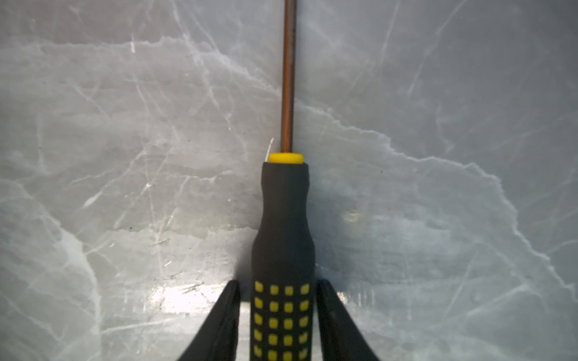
1. Which is farther away in this picture, the spot at pixel (500,37) or the spot at pixel (60,299)? Tell me briefly.
Probably the spot at pixel (60,299).
2. camera to the spot at pixel (441,247) distance pls
Tell me briefly.
I'd say 92 mm.
3. Distance of the spot at pixel (370,31) relative to the spot at pixel (441,247)? Tell me briefly.
Best guess: 93 mm.
4. How far is the spot at pixel (349,310) from me, looking through this camera? Tell me briefly.
I'd say 98 mm.
5. Please give distance of the spot at pixel (500,37) from the spot at pixel (335,252). Tell me briefly.
The distance is about 107 mm.
6. The spot at pixel (170,307) and the spot at pixel (349,310): distance? Tell me briefly.
approx 88 mm
